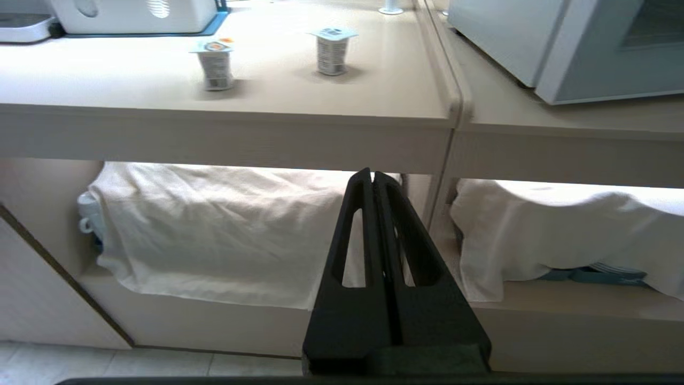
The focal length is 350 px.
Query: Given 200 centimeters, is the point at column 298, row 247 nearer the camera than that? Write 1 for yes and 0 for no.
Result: 1
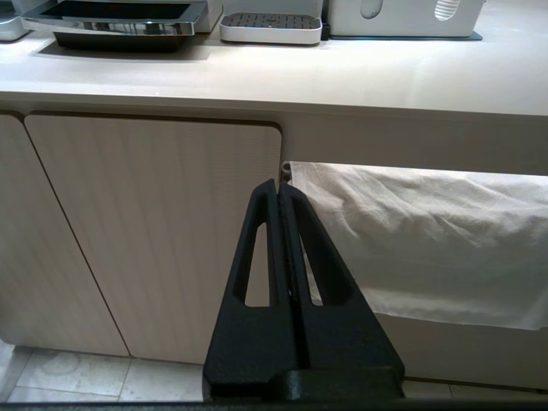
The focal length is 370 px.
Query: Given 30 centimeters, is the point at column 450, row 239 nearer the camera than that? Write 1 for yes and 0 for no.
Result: 0
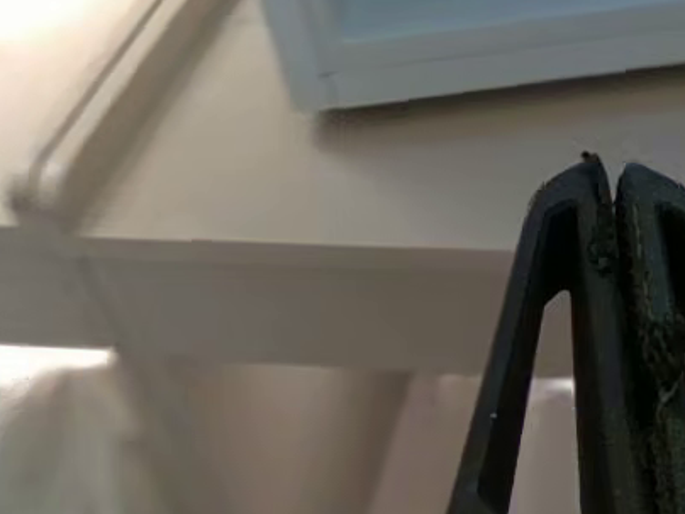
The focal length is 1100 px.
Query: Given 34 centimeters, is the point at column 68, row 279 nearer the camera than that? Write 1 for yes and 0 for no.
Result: 0
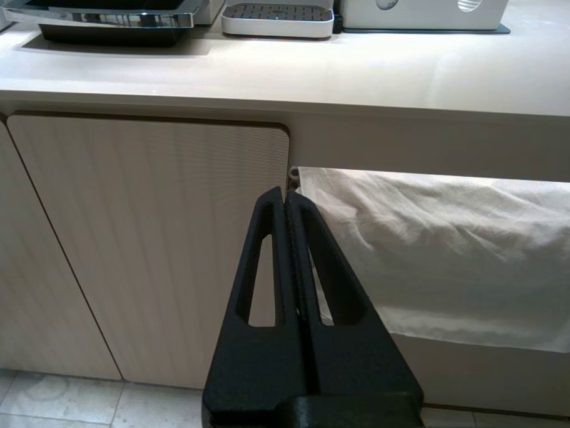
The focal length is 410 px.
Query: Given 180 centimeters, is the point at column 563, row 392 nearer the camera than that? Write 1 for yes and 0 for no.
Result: 1
